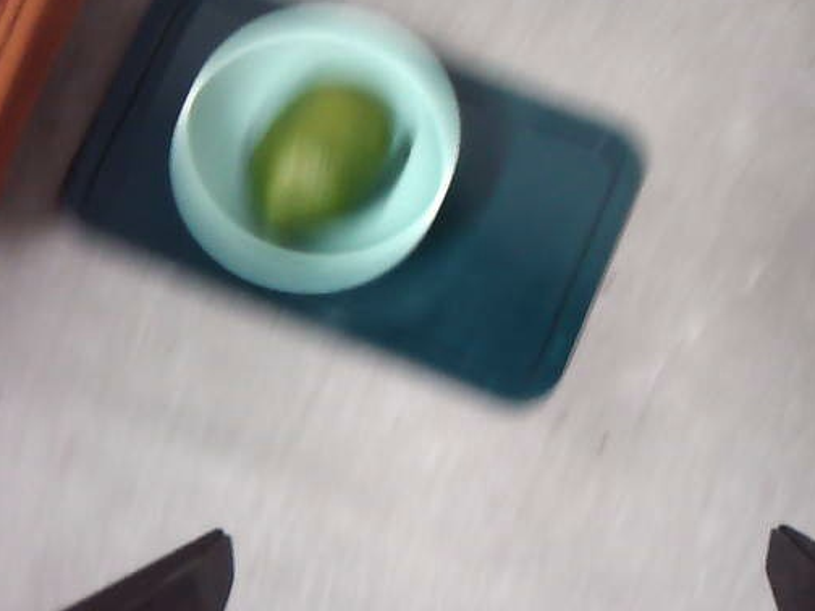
**Question:** Planning a pinch grasp on the avocado seen at 317,160: how wide is it? In inches, please. A rough figure will do.
**Answer:** 2

**Question:** Based on this photo, what's the distance between the avocado seen at 317,160 and the bowl seen at 214,209? In inches, please. A rough figure will do.
**Answer:** 2

**Question:** How long is the avocado seen at 317,160, as best you can tell? In inches, please. A rough figure will do.
**Answer:** 3

**Question:** Depth to the bowl seen at 214,209, please. In inches, please. A rough figure will do.
**Answer:** 13

